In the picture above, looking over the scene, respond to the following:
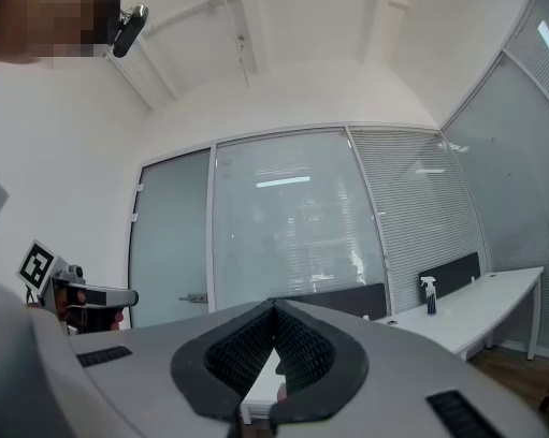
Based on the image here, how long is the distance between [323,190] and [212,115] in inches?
58.77

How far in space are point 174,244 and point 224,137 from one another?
1.09 metres

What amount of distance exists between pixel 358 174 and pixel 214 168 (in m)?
1.24

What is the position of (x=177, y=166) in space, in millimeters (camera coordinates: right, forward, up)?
(-973, 1460, 525)

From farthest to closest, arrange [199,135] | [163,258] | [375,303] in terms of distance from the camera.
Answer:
[199,135] > [163,258] > [375,303]

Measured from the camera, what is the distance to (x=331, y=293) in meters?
0.97

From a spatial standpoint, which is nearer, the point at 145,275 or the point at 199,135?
the point at 145,275

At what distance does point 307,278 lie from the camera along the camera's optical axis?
1054mm

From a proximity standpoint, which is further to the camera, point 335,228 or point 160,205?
point 160,205

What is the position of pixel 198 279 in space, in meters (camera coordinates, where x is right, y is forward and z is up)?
(-0.586, 1.137, -0.465)

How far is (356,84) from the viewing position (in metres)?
1.52

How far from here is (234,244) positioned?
3.874ft

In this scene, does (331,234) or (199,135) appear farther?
(199,135)

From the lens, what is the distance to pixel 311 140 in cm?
135.8

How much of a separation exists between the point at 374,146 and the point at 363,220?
0.73 m

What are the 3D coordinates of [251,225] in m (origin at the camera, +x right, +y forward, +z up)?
(-0.169, 1.203, -0.052)

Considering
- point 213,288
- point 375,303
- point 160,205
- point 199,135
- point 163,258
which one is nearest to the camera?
point 375,303

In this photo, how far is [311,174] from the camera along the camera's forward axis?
4.135 ft

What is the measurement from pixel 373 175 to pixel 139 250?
2196 mm

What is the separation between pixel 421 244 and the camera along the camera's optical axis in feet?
3.25

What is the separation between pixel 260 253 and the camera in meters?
1.14

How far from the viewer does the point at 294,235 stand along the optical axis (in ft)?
3.76

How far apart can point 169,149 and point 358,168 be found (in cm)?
190.8
